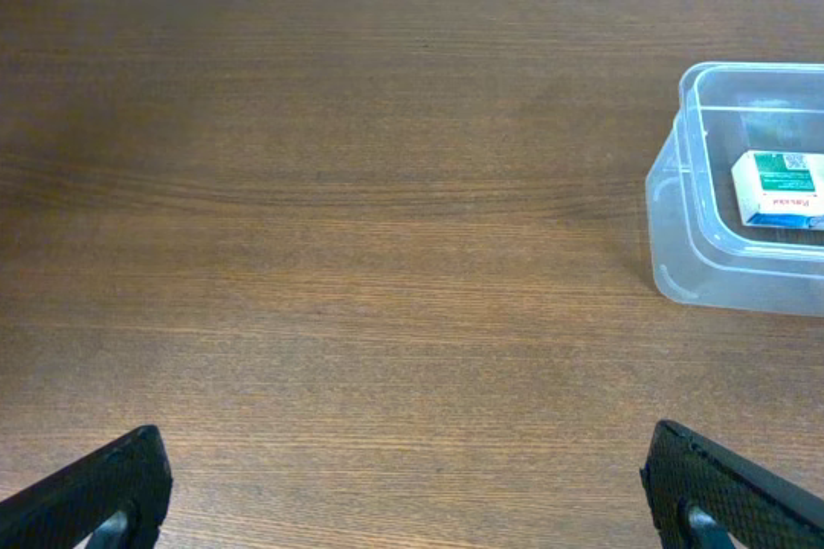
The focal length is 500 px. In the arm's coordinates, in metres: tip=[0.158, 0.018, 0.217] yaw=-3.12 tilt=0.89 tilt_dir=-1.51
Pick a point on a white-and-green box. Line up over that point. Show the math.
White-and-green box: pixel (823, 186)
Going straight down, the gripper lands at: (430, 488)
Error right in the image: about 0.276 m
Error up in the image: about 0.192 m
Image right, in the arm's axes = (cos(yaw), sin(yaw)) = (cos(-3.12), sin(-3.12)) = (-1.000, -0.022)
Image up, in the arm's axes = (-sin(yaw), cos(yaw)) = (0.022, -1.000)
Move = error right * image right + error up * image up = 0.276 * (-1.000, -0.022) + 0.192 * (0.022, -1.000) = (-0.272, -0.198) m
Goal = tip + move = (0.158, 0.018) + (-0.272, -0.198) = (-0.114, -0.180) m
Distance to move = sqrt((-0.272)^2 + (-0.198)^2) = 0.336 m
Already lined up (within 0.02 m)? 0.336 >= 0.02, so no
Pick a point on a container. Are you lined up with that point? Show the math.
Container: pixel (681, 267)
Going straight down, the gripper lands at: (430, 488)
Error right in the image: about 0.163 m
Error up in the image: about 0.130 m
Image right, in the arm's axes = (cos(yaw), sin(yaw)) = (cos(-3.12), sin(-3.12)) = (-1.000, -0.022)
Image up, in the arm's axes = (-sin(yaw), cos(yaw)) = (0.022, -1.000)
Move = error right * image right + error up * image up = 0.163 * (-1.000, -0.022) + 0.130 * (0.022, -1.000) = (-0.160, -0.134) m
Goal = tip + move = (0.158, 0.018) + (-0.160, -0.134) = (-0.002, -0.116) m
Distance to move = sqrt((-0.160)^2 + (-0.134)^2) = 0.209 m
Lined up (within 0.02 m)? 0.209 >= 0.02, so no
